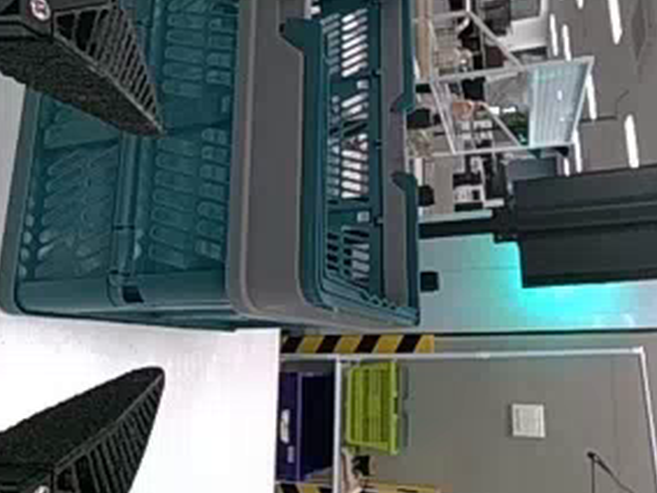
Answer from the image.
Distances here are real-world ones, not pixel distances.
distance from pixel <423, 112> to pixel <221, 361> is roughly 153.4 cm
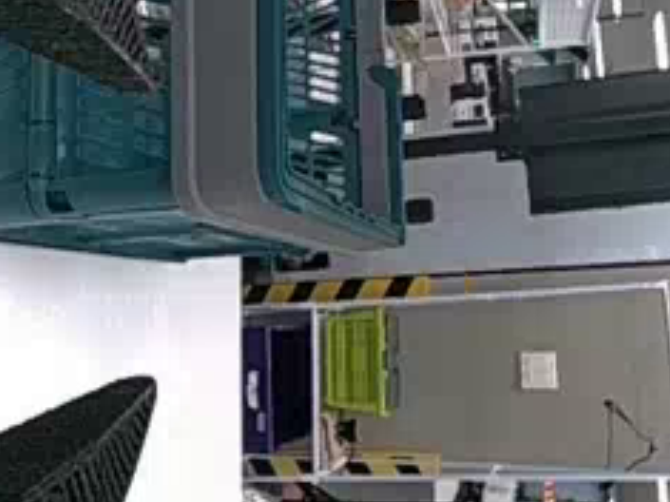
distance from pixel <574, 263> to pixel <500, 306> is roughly 31.2 cm
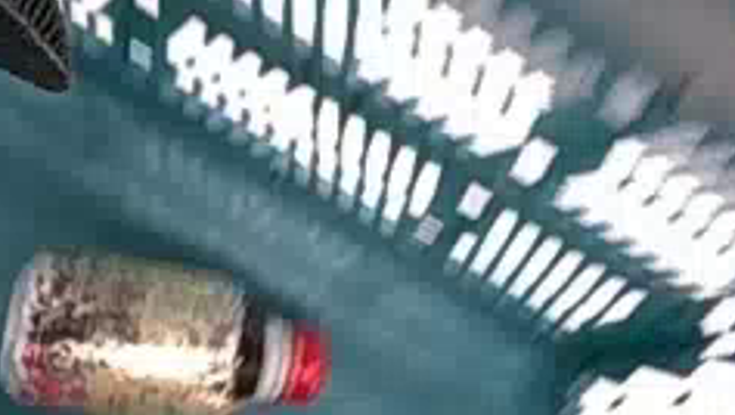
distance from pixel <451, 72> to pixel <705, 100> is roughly 8.5 cm
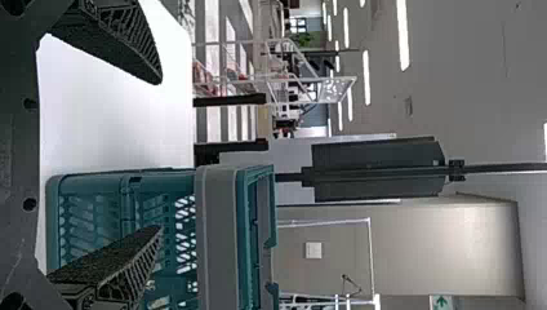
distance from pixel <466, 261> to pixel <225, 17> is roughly 428.5 cm
